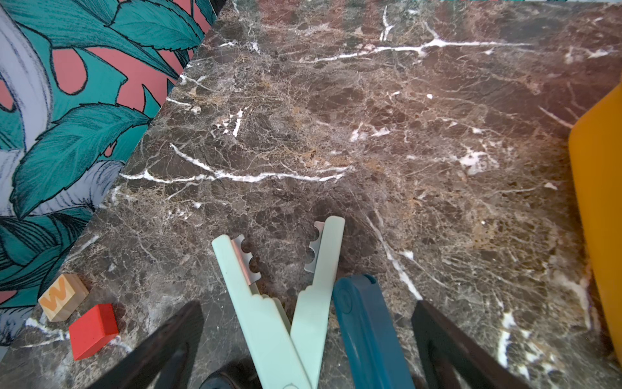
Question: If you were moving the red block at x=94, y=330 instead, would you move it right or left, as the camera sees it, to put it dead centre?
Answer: right

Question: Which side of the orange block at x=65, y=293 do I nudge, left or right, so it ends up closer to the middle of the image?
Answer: left

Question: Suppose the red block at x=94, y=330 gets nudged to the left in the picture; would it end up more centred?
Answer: no

